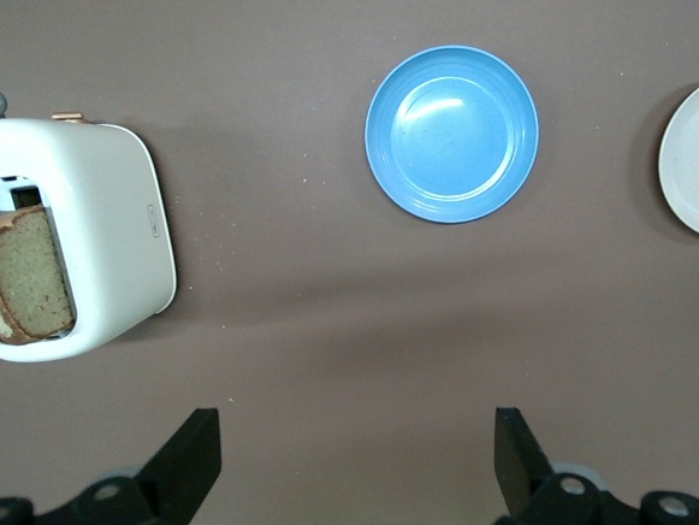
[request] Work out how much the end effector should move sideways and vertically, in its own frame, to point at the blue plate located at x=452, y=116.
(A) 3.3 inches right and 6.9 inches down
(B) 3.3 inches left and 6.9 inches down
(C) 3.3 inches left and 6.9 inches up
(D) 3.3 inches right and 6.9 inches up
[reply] D
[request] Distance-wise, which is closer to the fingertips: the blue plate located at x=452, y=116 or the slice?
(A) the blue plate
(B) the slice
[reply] B
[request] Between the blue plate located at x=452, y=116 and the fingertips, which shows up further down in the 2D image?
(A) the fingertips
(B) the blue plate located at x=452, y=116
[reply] A
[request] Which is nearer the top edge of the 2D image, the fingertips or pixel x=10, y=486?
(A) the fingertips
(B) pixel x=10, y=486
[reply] A
